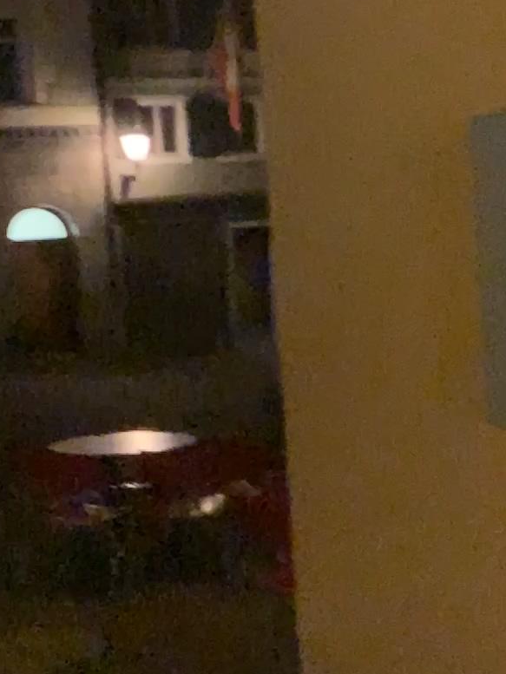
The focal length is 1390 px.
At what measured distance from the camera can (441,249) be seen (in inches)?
129

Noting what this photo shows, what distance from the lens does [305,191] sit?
3.70 meters

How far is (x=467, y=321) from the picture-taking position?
3213 mm

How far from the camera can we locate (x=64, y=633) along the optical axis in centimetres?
481

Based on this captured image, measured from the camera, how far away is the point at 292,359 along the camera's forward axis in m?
3.86

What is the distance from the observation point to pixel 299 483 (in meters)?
3.91

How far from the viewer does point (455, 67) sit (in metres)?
3.15

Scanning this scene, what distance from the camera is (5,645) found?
473cm

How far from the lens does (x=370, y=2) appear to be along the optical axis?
3.39 metres
